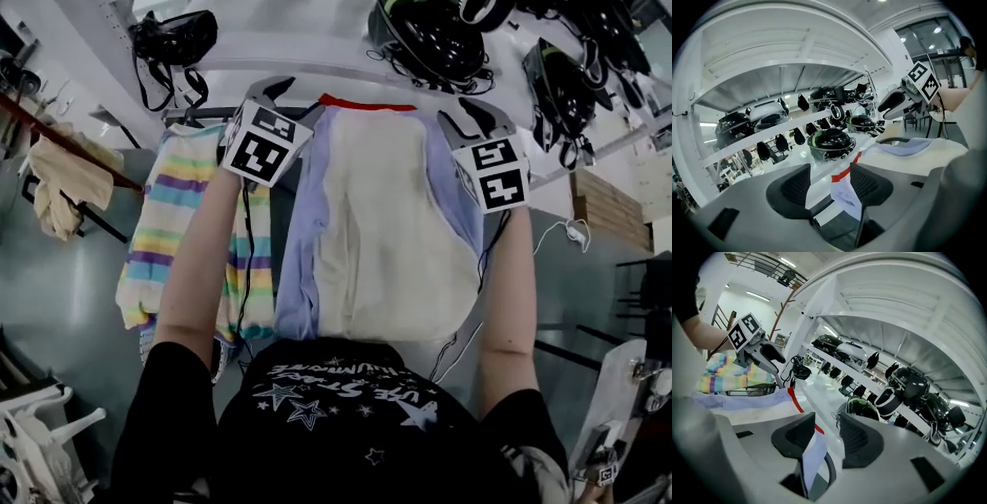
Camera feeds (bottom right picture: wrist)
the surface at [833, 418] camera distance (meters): 0.593
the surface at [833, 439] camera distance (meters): 0.432
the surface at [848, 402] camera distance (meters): 0.636
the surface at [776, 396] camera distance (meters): 0.272
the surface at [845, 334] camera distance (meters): 1.147
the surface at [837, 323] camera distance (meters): 0.835
